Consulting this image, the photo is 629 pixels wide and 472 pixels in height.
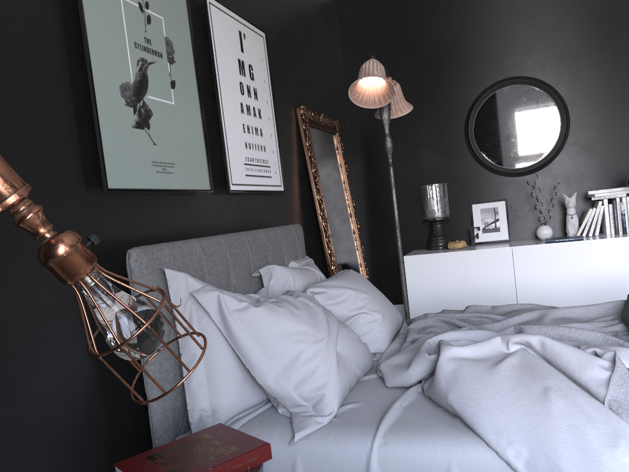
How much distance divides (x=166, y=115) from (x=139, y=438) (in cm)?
139

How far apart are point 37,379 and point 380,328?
162 cm

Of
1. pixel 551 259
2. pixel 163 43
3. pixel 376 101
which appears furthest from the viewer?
pixel 551 259

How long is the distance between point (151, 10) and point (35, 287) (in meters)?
1.38

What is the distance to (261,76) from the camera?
352 cm

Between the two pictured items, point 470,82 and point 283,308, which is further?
point 470,82

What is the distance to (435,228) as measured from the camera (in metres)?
5.21

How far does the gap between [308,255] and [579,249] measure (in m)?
2.23

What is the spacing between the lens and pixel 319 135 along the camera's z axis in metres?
4.55

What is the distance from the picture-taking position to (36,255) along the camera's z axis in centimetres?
178

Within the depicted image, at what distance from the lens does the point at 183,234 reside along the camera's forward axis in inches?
102

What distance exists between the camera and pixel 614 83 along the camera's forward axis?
4.82m

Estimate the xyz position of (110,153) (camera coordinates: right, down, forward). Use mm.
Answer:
(-783, -357, 2094)

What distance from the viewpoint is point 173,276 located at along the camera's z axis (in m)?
2.12

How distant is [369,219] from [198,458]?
4.36 m

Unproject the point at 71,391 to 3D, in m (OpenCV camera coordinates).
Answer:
(-0.83, 0.50, 1.87)

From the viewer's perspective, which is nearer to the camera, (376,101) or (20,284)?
(20,284)

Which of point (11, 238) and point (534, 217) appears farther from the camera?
point (534, 217)

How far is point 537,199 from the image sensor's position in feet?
15.7

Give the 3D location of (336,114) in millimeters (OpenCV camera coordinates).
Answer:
(209, -1266, 5215)

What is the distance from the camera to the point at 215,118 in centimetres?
300

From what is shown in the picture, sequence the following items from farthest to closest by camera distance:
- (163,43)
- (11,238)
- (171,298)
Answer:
(163,43)
(171,298)
(11,238)

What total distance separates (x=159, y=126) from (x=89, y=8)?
0.53 meters
